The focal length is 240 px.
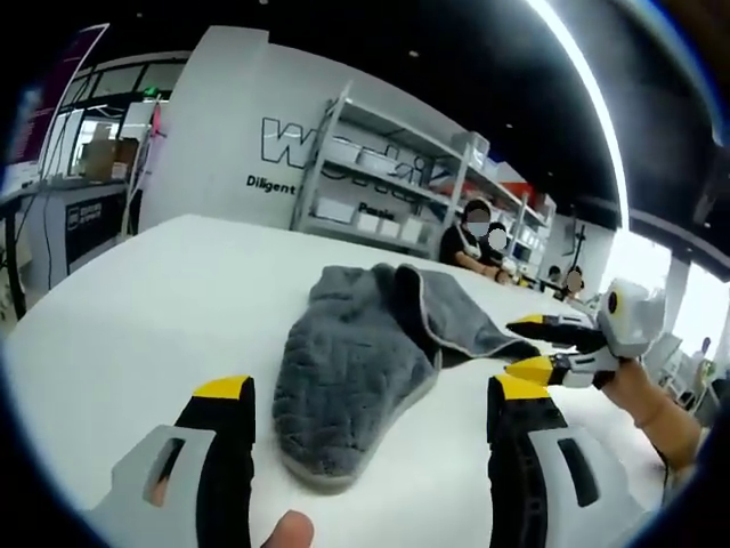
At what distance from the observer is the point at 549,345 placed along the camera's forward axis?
442 millimetres

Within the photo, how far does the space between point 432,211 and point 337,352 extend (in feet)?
10.69

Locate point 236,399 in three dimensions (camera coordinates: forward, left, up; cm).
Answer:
(7.0, 4.8, -4.5)

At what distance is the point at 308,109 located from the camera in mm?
2088

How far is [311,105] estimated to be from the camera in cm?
208.7

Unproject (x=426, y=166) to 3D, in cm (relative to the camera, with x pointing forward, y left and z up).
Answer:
(294.4, -75.9, 143.9)

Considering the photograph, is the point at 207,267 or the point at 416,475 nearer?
the point at 416,475

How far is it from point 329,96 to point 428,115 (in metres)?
1.37

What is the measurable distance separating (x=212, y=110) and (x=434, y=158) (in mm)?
2673

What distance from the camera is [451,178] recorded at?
3.08m

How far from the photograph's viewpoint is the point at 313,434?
11.2cm

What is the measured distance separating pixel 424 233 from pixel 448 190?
0.86 m

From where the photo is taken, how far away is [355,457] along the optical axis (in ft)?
0.35

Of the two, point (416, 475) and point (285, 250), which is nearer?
point (416, 475)

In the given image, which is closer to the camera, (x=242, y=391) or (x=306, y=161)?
(x=242, y=391)

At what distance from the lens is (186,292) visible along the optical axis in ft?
0.81

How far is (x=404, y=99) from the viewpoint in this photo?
248.1cm

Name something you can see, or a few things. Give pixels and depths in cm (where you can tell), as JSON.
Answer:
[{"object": "white table", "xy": [149, 308]}, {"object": "grey towel", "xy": [359, 354], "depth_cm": 19.9}]
